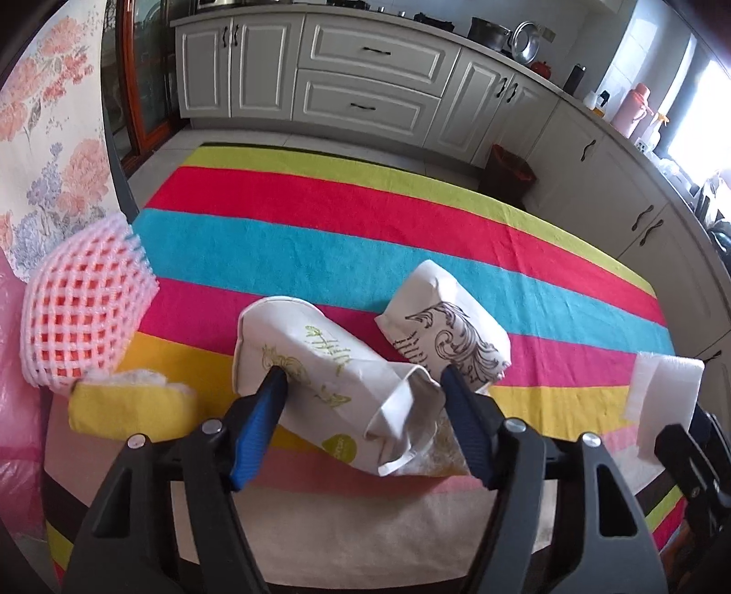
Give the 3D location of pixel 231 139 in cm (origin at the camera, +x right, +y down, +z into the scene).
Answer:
(-74.8, -91.6, 128.6)

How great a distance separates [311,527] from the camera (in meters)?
0.108

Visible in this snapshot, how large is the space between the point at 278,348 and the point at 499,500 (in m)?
0.095

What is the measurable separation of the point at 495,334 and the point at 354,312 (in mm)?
88

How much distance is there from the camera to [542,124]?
1.077 meters

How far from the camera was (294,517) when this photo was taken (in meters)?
0.110

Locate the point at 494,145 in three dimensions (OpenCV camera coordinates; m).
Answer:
(0.709, -0.840, 1.245)

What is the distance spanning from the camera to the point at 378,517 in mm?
117

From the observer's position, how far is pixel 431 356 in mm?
133

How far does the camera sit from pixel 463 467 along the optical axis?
11.4 cm

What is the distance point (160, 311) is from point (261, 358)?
95 mm

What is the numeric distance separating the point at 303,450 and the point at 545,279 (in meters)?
0.262

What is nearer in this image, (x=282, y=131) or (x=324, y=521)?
(x=324, y=521)

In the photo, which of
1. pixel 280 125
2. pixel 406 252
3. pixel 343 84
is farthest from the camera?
pixel 280 125

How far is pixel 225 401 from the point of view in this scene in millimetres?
134

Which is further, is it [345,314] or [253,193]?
[253,193]

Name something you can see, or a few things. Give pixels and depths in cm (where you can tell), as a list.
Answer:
- pink bin liner (18, 411)
- pink net (82, 315)
- green-print bag (320, 366): 9.8 cm
- sponge (133, 407): 7.5 cm
- black-print bag (452, 338): 12.3 cm

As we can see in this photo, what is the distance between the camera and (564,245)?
289mm
